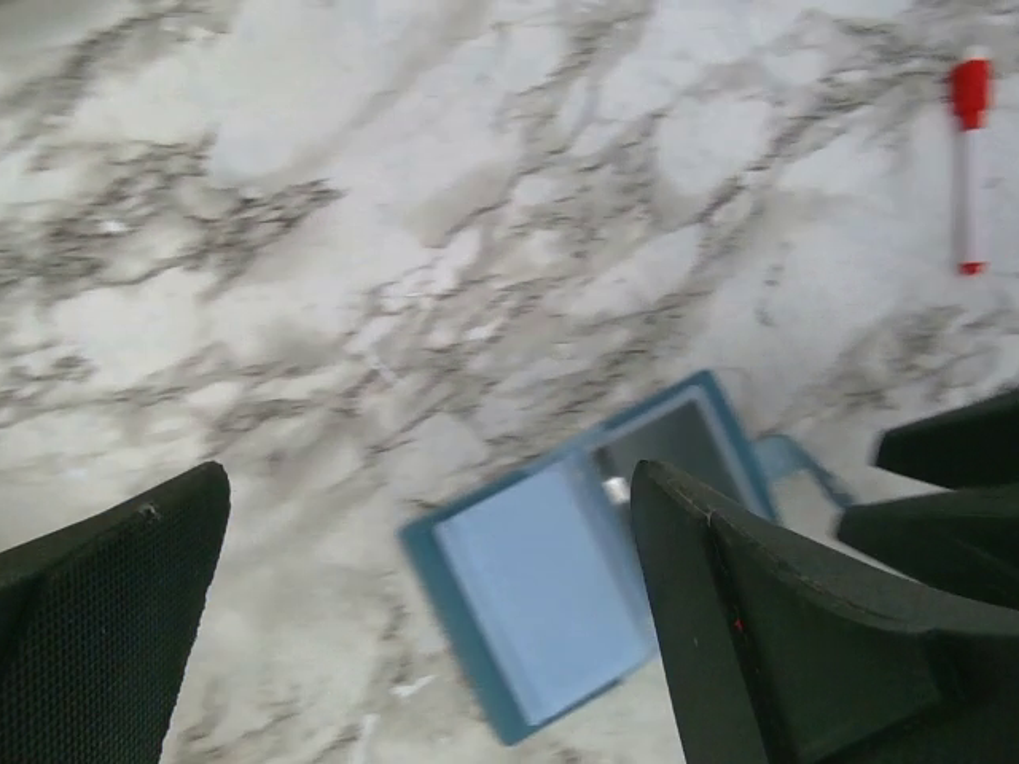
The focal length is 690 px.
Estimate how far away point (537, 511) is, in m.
0.288
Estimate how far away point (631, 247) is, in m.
0.311
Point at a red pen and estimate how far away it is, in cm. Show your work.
Pixel: (970, 78)
Opposite edges: (970, 50), (970, 274)
Size in pixels = 274 - 50 = 224 px
Actual size ≈ 11.6 cm
Distance from the camera = focal length × actual size / size in pixels = 690 × 11.6 / 224 = 35.7 cm
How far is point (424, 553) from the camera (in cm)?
28.5
